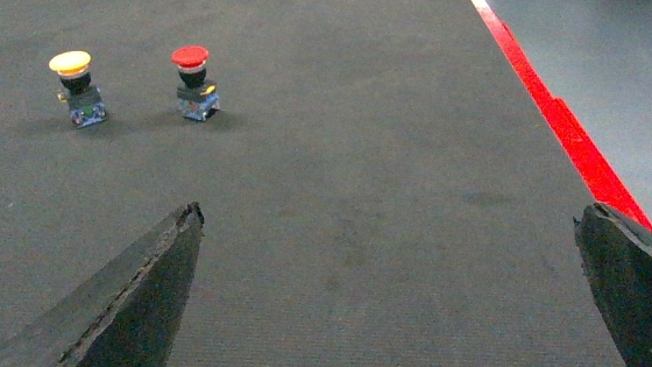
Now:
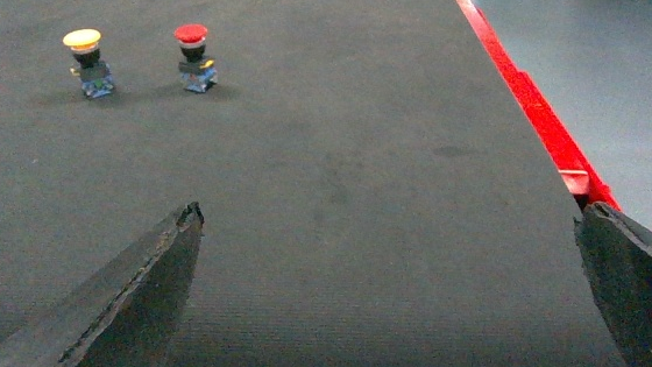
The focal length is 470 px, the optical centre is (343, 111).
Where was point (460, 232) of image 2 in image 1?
[499, 307]
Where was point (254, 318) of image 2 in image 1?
out of view
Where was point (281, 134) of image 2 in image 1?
[289, 174]
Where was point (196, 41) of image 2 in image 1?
[196, 65]
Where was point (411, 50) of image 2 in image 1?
[432, 71]
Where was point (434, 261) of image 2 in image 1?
[471, 347]
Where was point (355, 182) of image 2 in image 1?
[374, 237]
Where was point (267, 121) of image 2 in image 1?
[273, 158]
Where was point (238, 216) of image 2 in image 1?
[238, 281]
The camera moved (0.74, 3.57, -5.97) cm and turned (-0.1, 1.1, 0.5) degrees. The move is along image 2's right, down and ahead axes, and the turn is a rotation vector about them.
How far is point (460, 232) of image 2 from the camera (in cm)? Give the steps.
Match in image 1: (499, 307)
Lens distortion: small
Without the rotation = (499, 307) rotated by (0.1, -1.1, -0.5) degrees = (491, 304)
Parallax in y = 304 − 232 = 72 px
Pixels from centre = 304 − 111 = 193 px
Depth = (focal length × move down − pixels from centre × move ahead) ÷ parallax = (470 × 3.57 − 193 × (-5.97)) ÷ 72 = (1677.9 − (-1152.21)) ÷ 72 = 2830.11 ÷ 72 = 39.3 cm
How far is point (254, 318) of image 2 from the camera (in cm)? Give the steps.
Match in image 1: out of view, so can't triangulate
Estimated depth ≈ 33.3 cm
